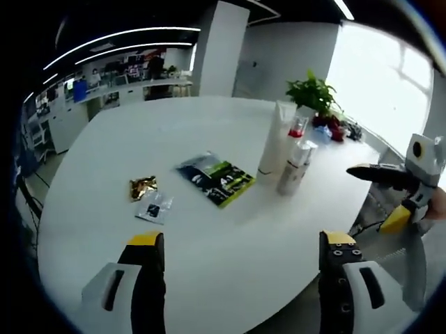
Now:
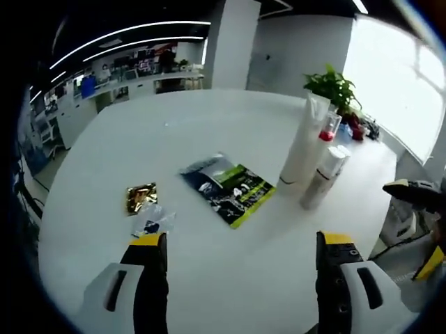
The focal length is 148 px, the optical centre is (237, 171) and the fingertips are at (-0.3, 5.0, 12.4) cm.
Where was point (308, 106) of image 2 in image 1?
[277, 110]
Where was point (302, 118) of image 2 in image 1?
[273, 120]
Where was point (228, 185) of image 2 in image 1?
[216, 176]
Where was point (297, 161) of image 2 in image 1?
[271, 154]
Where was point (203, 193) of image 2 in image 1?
[196, 182]
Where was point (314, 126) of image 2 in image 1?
[283, 126]
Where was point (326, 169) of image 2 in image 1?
[295, 159]
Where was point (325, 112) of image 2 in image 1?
[293, 114]
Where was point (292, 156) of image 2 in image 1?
[266, 151]
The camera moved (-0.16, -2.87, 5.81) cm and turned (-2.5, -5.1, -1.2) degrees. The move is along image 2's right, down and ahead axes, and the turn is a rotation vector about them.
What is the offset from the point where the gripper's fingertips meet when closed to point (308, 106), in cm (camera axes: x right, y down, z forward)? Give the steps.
Match in image 1: (277, 110)
Lens distortion: too large to triangulate
Estimated depth ≈ 16.3 cm
Right of the camera ≈ 9.2 cm
Down from the camera ≈ -8.4 cm
From the fingertips = (right, down, depth) − fingertips = (9.2, -8.4, 16.3) − (-0.3, 5.0, 12.4) = (9.5, -13.4, 3.9) cm
Between the fingers? no
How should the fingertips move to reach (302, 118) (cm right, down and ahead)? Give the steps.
Match in image 1: (273, 120)
Lens distortion: too large to triangulate
Estimated depth ≈ 17.8 cm
Right of the camera ≈ 8.8 cm
Down from the camera ≈ -7.2 cm
From the fingertips = (right, down, depth) − fingertips = (8.8, -7.2, 17.8) − (-0.3, 5.0, 12.4) = (9.1, -12.2, 5.4) cm
Between the fingers? no
